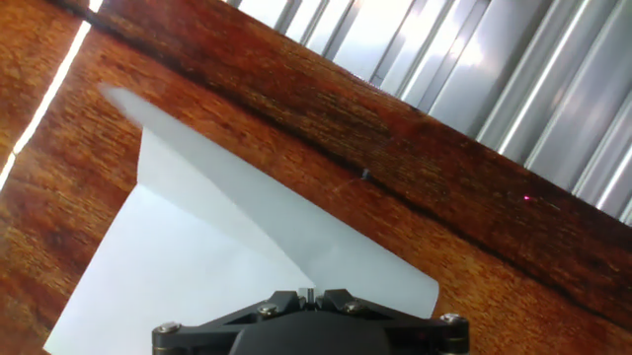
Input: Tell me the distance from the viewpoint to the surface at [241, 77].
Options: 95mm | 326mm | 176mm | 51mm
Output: 326mm
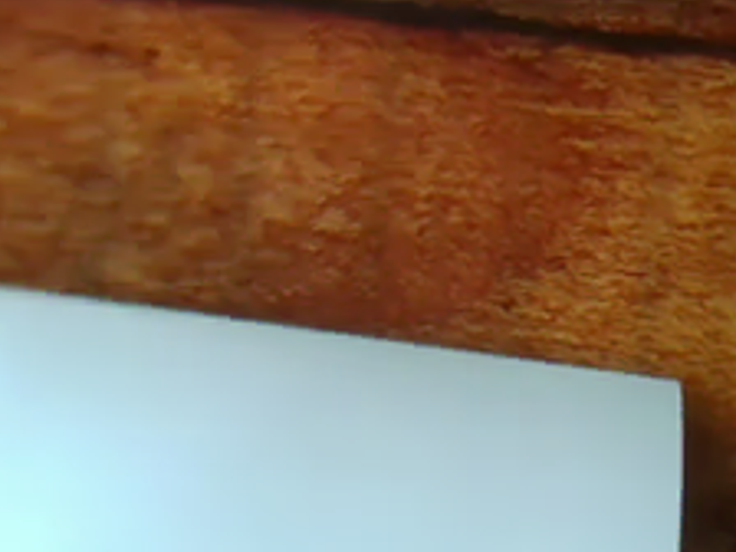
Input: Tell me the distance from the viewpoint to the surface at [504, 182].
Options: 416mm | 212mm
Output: 416mm
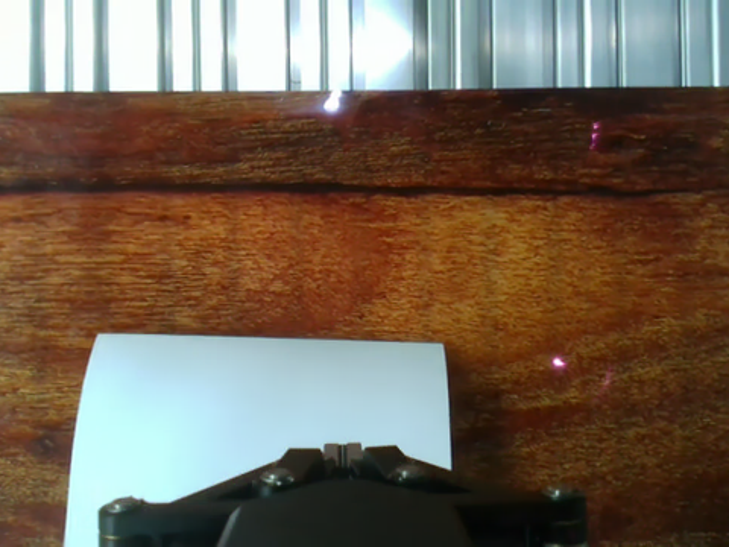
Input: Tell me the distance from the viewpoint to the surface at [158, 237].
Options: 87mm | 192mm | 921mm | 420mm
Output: 420mm
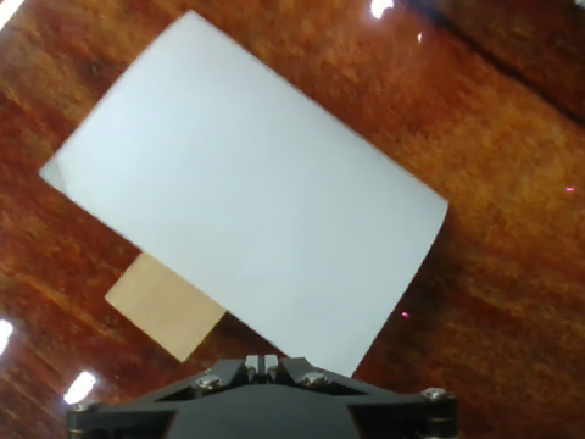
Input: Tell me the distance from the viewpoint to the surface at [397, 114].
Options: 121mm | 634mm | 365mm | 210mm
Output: 365mm
